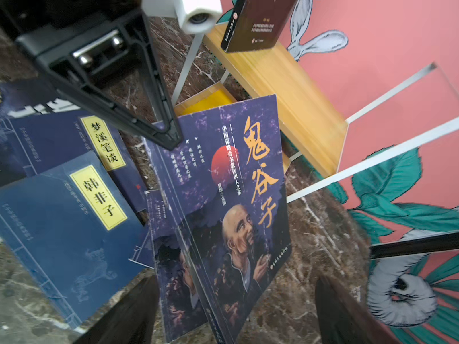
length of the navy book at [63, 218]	18.3 centimeters.
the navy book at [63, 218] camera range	26.2 centimeters.
